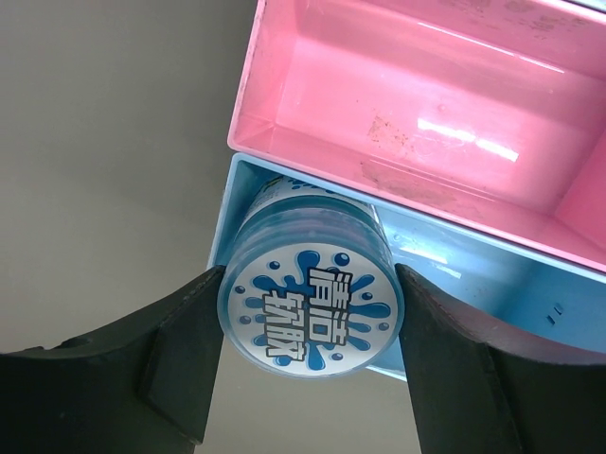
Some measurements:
**Question:** What's the z-distance of the spot at pixel (425, 92) from the camera in metres? Reply in plain English.
**Answer:** 0.183 meters from the camera.

**Question:** how far away is the spot at pixel (462, 133) from the camera in this shot
Measure in metres. Reply in plain English.
**Answer:** Estimated at 0.188 meters.

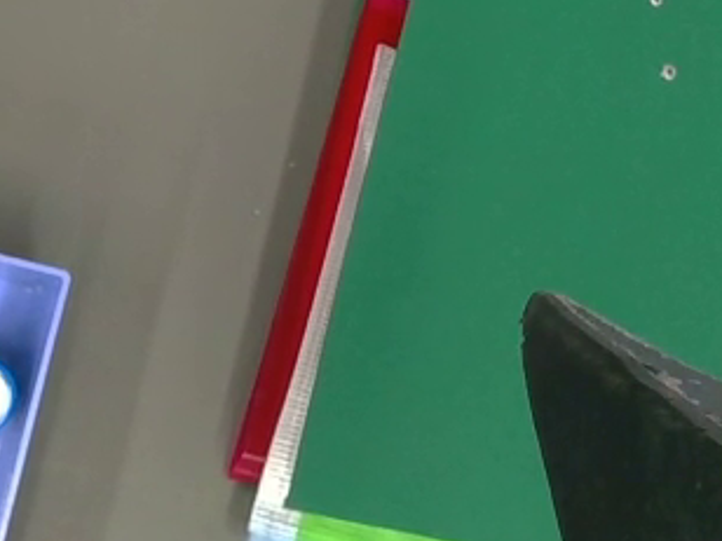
**Question:** What's the z-distance of the spot at pixel (207, 500) from the camera in metres? Reply in plain English.
**Answer:** 0.404 meters from the camera.

**Question:** how far away is the spot at pixel (563, 122) from the camera in this shot
Measure in metres. Reply in plain English.
**Answer:** Estimated at 0.408 meters.

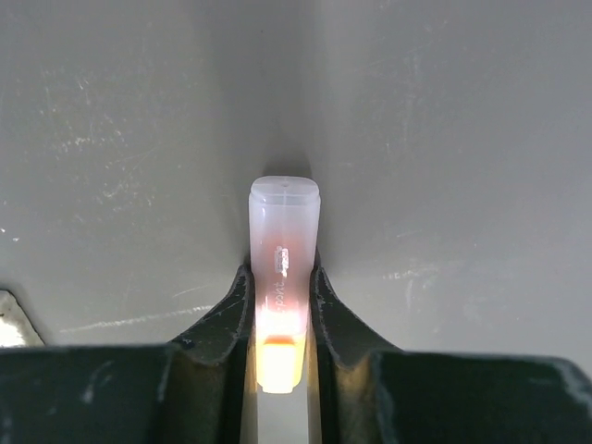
**Question:** What's the z-distance of the spot at pixel (568, 32) from the camera in metres? Reply in plain English.
**Answer:** 0.096 meters from the camera.

**Question:** how far away is the spot at pixel (414, 162) from the camera in this shot
Measure in metres. Reply in plain English.
**Answer:** Estimated at 0.120 meters.

